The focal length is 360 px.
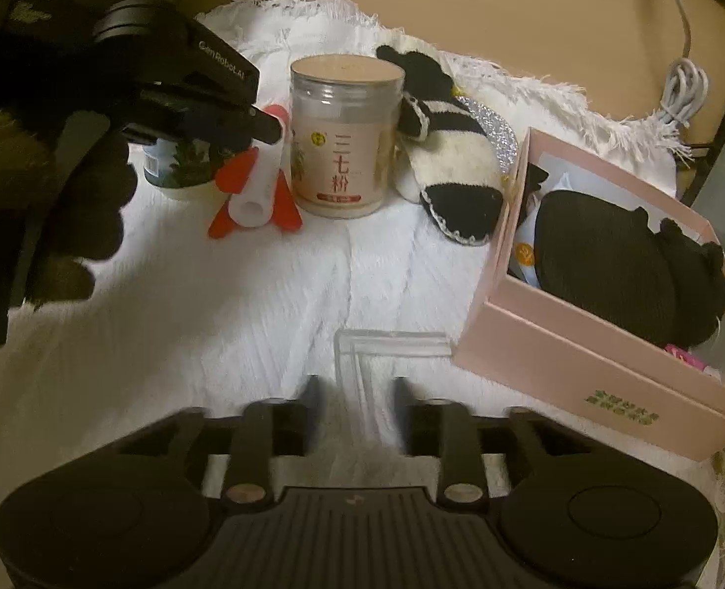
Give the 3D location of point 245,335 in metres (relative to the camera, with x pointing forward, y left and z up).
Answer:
(0.187, 0.061, -0.021)

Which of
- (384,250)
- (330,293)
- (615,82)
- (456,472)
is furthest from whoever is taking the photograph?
(615,82)

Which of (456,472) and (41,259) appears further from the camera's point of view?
(41,259)

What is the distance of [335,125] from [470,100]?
0.628 ft

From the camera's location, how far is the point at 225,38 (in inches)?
12.26

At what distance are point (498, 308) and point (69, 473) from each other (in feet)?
0.499

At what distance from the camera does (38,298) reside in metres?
0.105

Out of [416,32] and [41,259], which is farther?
[416,32]

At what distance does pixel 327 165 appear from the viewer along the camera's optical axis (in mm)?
222

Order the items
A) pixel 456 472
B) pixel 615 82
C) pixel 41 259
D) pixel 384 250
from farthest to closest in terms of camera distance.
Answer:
pixel 615 82
pixel 384 250
pixel 41 259
pixel 456 472

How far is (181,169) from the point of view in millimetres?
226

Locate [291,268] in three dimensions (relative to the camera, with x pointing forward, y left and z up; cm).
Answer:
(21.9, 4.2, 1.6)

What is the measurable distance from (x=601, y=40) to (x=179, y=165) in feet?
1.326

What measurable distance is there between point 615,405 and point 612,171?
0.196 metres

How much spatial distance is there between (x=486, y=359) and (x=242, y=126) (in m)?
0.174

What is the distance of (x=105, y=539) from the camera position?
35mm

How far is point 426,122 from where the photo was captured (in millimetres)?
215

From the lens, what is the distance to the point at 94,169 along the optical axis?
0.115 metres

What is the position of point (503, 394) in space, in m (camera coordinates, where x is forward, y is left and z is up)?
(0.176, -0.072, -0.051)

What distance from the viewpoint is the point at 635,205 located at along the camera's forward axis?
24.4 cm

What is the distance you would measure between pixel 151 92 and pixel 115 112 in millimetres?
19

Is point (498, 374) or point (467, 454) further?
point (498, 374)

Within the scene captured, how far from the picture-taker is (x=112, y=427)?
0.144 m
